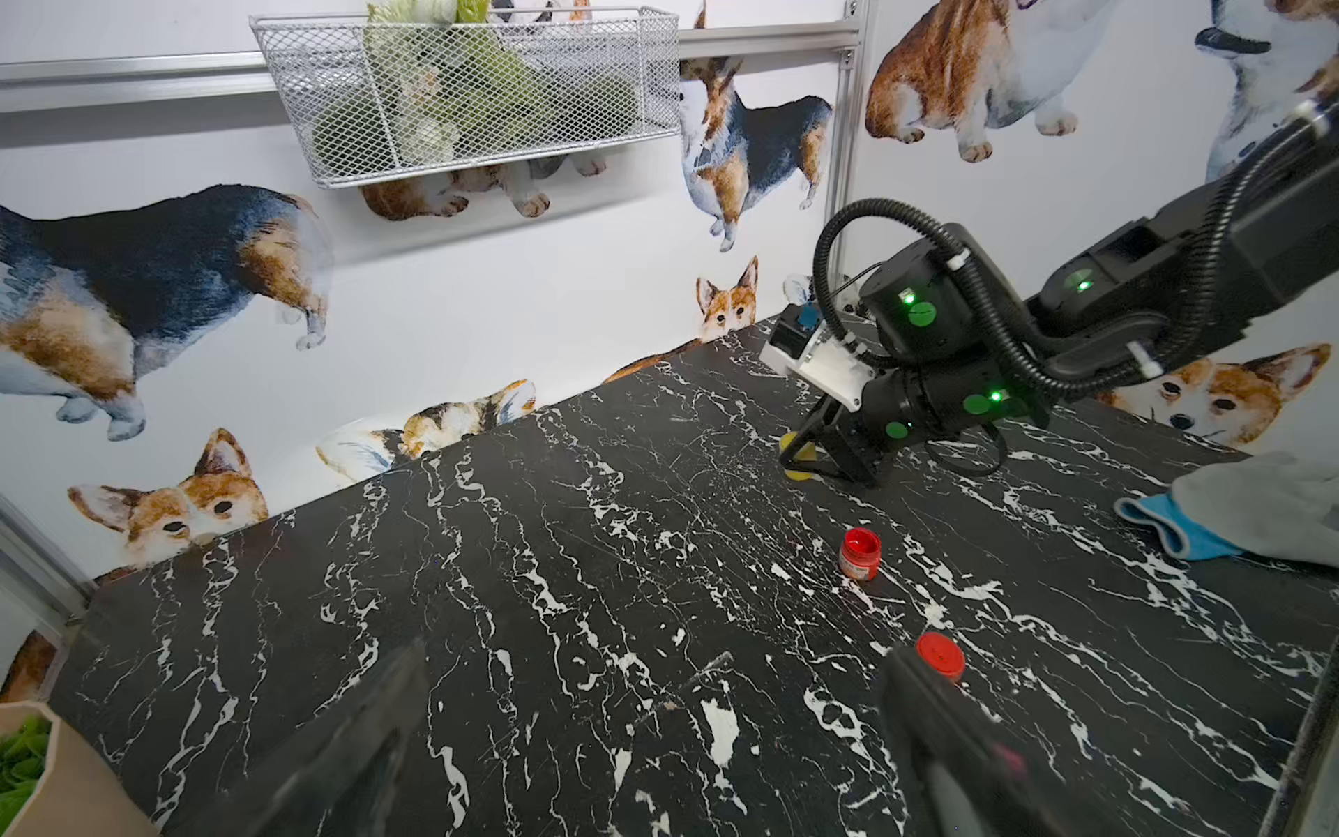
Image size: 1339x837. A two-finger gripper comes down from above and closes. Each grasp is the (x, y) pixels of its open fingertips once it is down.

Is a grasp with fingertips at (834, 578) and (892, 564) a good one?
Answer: Yes

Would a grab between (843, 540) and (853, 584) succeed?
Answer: Yes

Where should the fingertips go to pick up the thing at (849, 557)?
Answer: [[828, 551], [891, 573]]

